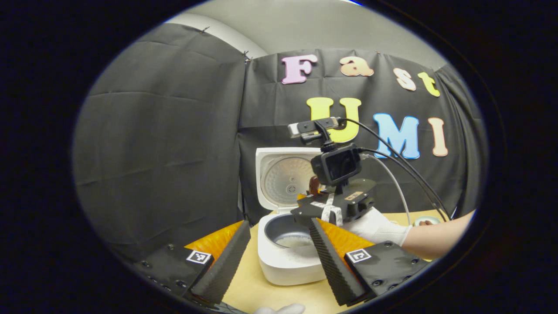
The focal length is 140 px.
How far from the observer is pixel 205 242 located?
0.085 meters

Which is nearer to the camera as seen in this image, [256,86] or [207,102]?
[207,102]

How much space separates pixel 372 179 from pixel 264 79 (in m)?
1.195

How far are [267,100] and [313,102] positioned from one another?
0.358m

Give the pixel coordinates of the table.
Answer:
[261,296]

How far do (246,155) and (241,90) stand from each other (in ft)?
2.082

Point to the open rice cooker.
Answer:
(287, 257)

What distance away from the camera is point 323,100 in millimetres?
853

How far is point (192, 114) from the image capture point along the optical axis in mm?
661

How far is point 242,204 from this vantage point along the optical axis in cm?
114.6

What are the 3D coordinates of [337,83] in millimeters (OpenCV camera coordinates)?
(428, -627, 818)

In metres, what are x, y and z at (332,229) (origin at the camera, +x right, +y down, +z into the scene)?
(0.051, 0.077, 0.110)

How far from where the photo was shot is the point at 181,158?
0.625 meters

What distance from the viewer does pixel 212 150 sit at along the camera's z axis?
2.714 ft

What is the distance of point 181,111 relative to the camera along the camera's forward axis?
23.36 inches

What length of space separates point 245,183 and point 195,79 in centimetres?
95.4

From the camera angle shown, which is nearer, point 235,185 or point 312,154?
point 312,154

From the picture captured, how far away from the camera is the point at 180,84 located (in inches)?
21.09

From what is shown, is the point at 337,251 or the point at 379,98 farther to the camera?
the point at 379,98
